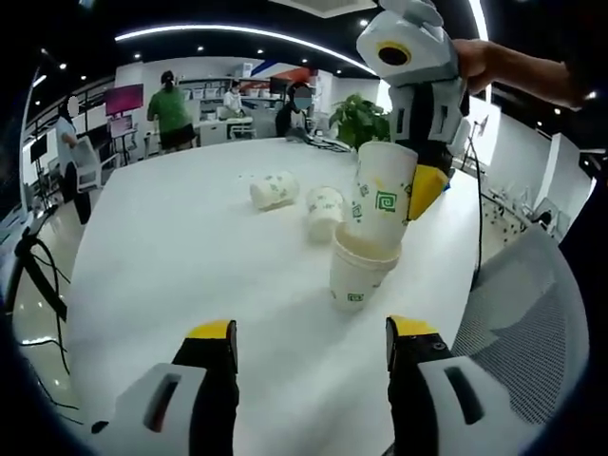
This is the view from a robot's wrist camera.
(1) Say whether pixel [293, 282] is located less than 60 cm from the camera that shot this.
Solution: Yes.
(2) Seen from the camera, which is farther off, the potted plant located at [361, 119] or the upright paper cup located at [354, 279]?
Solution: The potted plant.
(3) Tell me how much more distant pixel [217, 66] is than the white table located at [171, 246]. Measure in cm.
Solution: 295.1 cm.
(4) depth check: pixel [305, 137] vs pixel [394, 373], which is farther
Solution: Pixel [305, 137].
(5) Can you tell how far pixel [444, 347] is from the camera? Measure in cm.
Solution: 6.5 cm.
(6) Which of pixel [326, 158] and pixel [263, 116] is the camera farther from?
Solution: Pixel [263, 116].
(7) The potted plant located at [361, 119] and the upright paper cup located at [354, 279]: distance? Measure in cm.
Solution: 75.4 cm.
